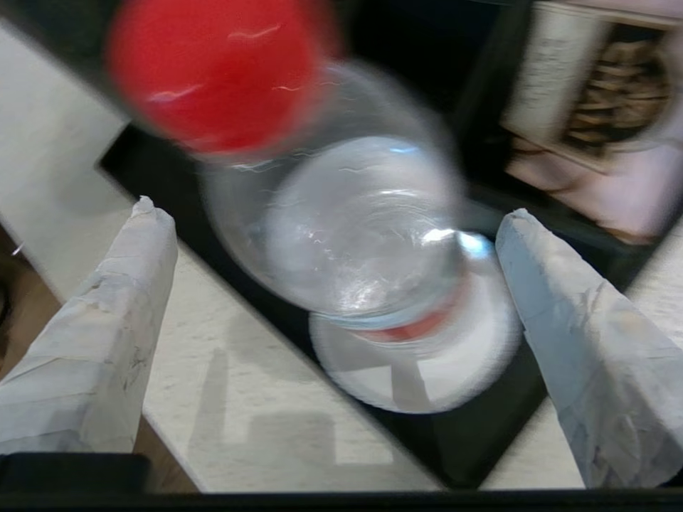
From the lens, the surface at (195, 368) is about 30.1cm away.
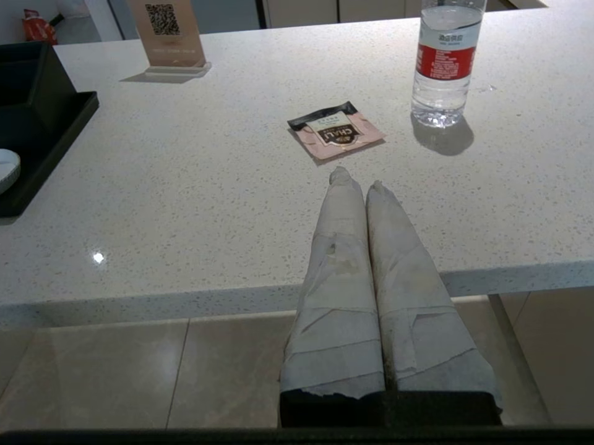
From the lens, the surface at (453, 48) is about 40.5cm away.
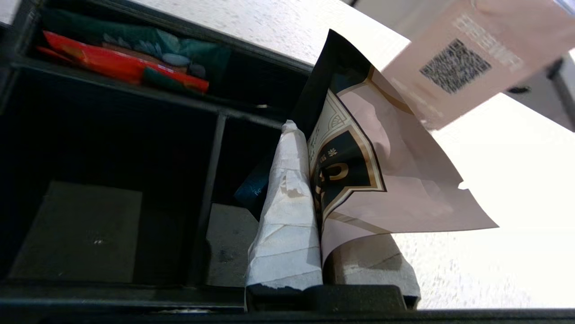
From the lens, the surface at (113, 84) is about 12.2cm away.
